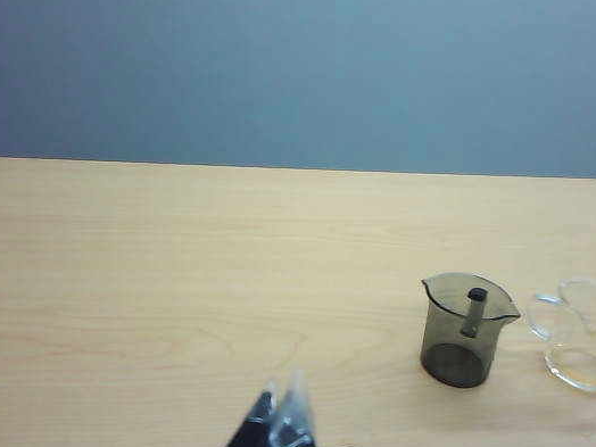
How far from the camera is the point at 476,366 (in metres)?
0.36

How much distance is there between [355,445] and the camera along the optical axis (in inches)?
12.52

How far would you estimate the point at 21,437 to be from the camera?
1.036ft

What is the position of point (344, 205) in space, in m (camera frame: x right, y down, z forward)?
(0.057, -0.023, 0.637)

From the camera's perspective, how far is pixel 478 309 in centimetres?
38.3

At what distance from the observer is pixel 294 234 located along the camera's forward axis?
0.56 meters

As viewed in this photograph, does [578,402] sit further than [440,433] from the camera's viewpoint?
Yes

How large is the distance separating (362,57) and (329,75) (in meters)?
0.10

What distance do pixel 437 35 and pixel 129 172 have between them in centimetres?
107.6

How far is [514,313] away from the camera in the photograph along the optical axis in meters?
0.34

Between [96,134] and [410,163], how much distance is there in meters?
0.96

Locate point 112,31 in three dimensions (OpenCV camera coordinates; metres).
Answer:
(-0.462, -0.480, 1.307)

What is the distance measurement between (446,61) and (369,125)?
0.29 metres

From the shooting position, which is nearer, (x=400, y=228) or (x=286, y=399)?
(x=286, y=399)

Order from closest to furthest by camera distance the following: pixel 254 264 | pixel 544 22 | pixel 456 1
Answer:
1. pixel 254 264
2. pixel 456 1
3. pixel 544 22

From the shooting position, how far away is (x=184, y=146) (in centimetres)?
152.5

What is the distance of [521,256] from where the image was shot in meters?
0.54

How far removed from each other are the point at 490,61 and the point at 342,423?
1.46m

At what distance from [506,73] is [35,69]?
1.34 meters

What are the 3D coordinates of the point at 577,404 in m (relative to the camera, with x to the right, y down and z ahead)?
(0.194, 0.126, 0.355)

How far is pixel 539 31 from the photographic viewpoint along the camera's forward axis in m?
1.51

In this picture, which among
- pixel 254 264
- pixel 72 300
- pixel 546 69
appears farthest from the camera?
pixel 546 69

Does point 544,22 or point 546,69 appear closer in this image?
point 544,22
